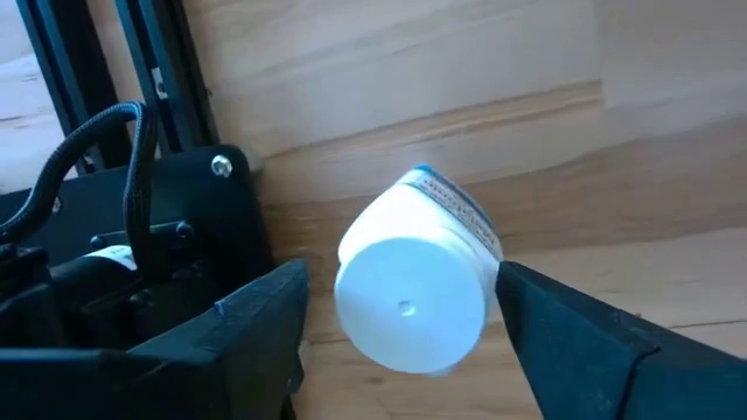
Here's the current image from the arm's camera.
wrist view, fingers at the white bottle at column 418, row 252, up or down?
up

